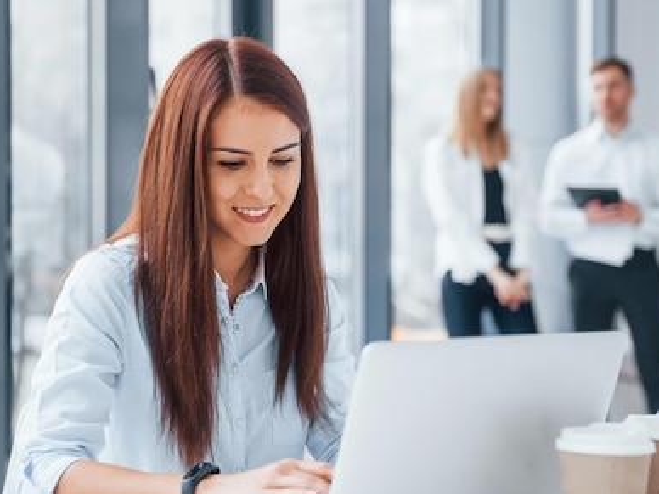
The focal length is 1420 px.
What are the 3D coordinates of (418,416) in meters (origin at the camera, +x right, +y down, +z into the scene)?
(0.09, 0.16, 1.36)

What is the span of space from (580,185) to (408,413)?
4.47 m

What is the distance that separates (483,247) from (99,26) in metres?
2.55

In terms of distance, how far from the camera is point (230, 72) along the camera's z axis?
1.88m

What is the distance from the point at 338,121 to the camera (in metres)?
5.38

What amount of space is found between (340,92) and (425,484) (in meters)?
4.06

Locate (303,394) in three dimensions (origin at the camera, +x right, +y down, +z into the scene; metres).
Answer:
(-0.04, 0.20, 1.96)

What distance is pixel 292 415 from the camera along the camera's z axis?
196 cm

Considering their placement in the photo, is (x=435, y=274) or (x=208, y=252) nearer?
(x=208, y=252)

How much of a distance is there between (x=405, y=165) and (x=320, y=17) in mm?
1273

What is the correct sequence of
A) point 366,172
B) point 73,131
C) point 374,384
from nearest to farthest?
1. point 374,384
2. point 73,131
3. point 366,172

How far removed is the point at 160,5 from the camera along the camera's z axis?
389 centimetres

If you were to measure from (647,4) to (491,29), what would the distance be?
100 centimetres

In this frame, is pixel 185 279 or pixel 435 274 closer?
pixel 185 279

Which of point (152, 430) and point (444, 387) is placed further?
point (152, 430)

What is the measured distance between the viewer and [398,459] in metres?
1.36

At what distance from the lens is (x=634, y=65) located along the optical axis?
7359 millimetres

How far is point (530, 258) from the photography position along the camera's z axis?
5.80m

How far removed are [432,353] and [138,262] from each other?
624mm

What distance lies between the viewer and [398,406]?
134 centimetres

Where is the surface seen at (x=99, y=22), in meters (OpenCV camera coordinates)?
(-0.55, -0.54, 3.43)

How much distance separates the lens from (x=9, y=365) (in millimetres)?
2950

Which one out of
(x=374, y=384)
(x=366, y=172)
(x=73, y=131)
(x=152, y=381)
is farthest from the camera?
(x=366, y=172)
